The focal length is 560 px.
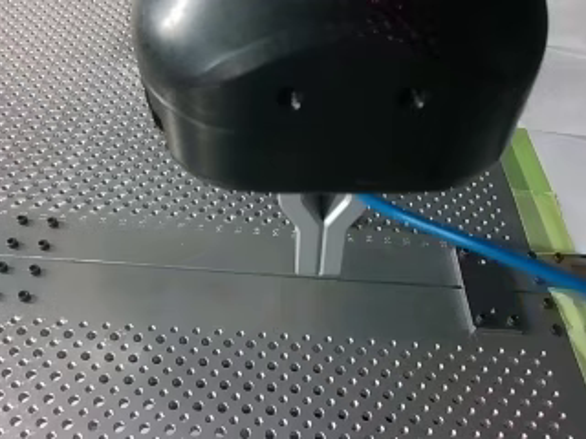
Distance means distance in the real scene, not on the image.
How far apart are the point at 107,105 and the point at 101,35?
15.9cm

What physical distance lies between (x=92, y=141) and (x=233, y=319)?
11.49 inches

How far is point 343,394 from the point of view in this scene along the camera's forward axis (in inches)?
18.74

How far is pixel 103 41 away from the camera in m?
0.786

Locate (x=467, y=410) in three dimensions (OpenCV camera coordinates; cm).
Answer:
(14.9, 16.3, 47.5)

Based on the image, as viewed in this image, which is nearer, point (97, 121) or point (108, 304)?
point (108, 304)

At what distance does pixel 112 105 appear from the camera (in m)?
0.696

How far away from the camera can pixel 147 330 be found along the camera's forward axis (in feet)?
1.614

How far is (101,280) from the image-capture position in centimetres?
52.1

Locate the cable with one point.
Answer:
(504, 262)

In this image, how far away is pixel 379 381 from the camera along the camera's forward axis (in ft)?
1.586

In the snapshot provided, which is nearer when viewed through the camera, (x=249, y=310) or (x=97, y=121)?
(x=249, y=310)

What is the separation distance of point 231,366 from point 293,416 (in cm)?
6.7

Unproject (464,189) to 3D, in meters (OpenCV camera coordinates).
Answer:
(0.199, -0.035, 0.657)

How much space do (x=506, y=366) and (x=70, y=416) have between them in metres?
0.377

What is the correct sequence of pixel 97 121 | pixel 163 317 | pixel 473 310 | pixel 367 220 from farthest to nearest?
pixel 97 121 → pixel 367 220 → pixel 473 310 → pixel 163 317

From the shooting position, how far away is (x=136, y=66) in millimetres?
755

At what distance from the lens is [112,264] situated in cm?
53.7
